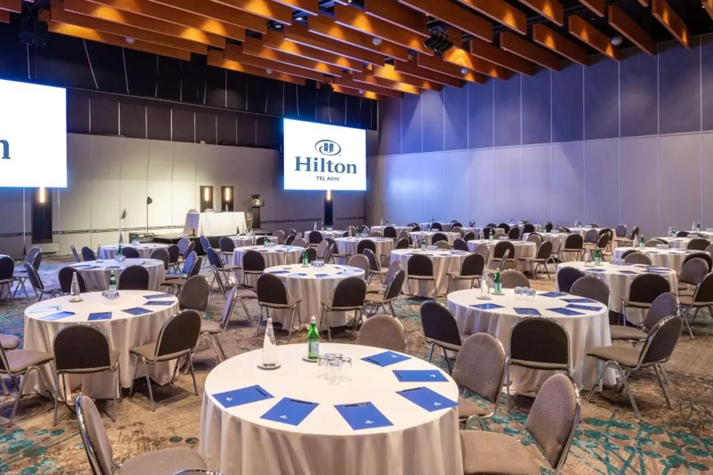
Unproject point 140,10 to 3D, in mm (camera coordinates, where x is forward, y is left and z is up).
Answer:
(9622, 4039, 4263)

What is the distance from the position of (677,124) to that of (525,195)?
4.51 metres

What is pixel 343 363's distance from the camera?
3380 mm

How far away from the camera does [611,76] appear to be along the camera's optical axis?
57.5 feet

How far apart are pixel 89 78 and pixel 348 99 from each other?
10.2 m

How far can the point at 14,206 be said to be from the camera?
12850 mm

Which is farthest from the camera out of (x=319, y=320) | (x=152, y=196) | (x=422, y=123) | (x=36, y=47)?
(x=422, y=123)

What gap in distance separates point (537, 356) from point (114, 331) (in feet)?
11.5

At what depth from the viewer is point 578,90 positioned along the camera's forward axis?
18086 millimetres

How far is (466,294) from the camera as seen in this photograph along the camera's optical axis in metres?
5.93

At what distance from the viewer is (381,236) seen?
577 inches

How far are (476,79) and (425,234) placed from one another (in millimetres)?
7377

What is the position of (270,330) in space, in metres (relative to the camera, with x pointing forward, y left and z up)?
(3.60, 0.58, -0.61)

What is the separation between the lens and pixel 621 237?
16.1 meters

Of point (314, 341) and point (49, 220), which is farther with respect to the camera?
point (49, 220)

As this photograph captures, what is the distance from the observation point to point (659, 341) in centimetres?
485

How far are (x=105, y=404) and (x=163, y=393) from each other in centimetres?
53

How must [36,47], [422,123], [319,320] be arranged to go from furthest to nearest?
[422,123] → [36,47] → [319,320]

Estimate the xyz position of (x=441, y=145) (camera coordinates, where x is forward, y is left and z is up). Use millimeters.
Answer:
(20719, -3001, 3411)

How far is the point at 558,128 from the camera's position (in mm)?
18504

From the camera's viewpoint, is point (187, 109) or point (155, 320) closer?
point (155, 320)

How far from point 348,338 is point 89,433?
5.10 m

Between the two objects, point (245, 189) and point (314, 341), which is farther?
point (245, 189)
